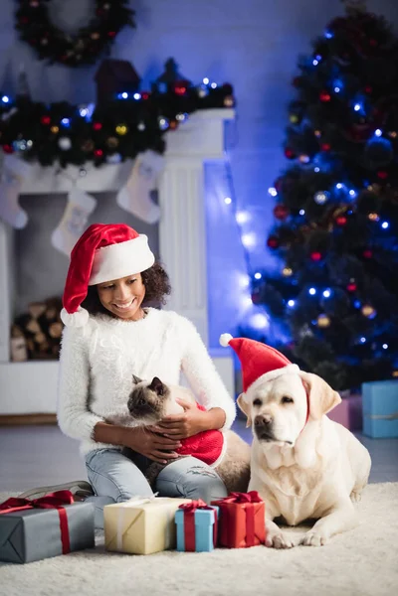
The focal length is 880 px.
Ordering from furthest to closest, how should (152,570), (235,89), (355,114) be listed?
(235,89) > (355,114) > (152,570)

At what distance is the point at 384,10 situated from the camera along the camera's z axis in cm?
580

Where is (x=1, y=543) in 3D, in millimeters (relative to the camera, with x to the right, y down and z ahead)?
(-522, 651, 2316)

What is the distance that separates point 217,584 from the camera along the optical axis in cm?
206

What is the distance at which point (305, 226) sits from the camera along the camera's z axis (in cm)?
507

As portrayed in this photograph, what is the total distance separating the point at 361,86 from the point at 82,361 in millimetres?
2860

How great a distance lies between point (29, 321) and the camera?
18.6ft

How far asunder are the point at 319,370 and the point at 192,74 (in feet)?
7.45

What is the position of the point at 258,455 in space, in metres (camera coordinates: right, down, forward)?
(0.18, 0.47, 2.59)

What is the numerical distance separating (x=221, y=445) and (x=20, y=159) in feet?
10.4

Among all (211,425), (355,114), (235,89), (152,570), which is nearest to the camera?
(152,570)

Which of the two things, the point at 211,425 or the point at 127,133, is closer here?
the point at 211,425

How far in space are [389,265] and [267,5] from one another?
2.09m

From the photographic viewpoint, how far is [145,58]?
5859mm

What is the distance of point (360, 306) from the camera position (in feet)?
16.1

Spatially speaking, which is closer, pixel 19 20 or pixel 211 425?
pixel 211 425

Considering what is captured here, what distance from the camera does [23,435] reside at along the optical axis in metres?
4.95

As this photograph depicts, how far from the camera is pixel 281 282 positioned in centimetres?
534

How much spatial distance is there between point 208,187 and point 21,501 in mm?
3718

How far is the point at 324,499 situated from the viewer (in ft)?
8.41

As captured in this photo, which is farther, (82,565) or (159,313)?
(159,313)

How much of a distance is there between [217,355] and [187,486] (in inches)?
111

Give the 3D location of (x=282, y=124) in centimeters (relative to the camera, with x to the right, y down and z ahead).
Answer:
(56, -117, 589)
